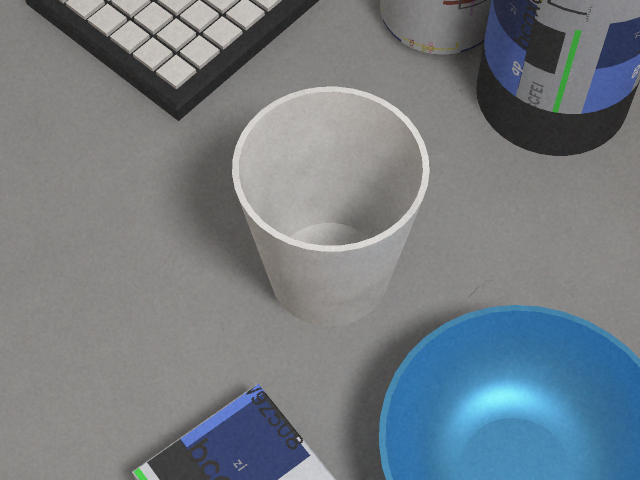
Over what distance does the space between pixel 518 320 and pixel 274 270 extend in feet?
0.393

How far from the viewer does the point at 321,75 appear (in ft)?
2.276

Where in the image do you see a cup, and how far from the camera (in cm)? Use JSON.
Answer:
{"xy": [330, 197], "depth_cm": 62.2}

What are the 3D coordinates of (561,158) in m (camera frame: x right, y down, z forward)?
(0.135, -0.046, 0.665)

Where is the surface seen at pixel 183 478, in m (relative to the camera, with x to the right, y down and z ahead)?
(-0.063, 0.110, 0.547)

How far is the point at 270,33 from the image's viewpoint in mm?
697

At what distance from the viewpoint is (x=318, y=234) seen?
63.6 cm

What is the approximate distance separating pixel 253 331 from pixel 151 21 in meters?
0.202

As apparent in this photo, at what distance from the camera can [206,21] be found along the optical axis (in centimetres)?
69.2

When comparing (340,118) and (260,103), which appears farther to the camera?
(260,103)

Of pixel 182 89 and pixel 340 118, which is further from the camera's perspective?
pixel 182 89

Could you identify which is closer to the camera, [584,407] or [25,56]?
[584,407]

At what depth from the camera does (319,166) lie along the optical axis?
0.602 m

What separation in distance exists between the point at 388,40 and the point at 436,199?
114mm

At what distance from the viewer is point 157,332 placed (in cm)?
61.2

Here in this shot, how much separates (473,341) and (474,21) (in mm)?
199

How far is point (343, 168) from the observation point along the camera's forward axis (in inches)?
23.74

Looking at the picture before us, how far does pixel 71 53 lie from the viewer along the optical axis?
2.304 feet
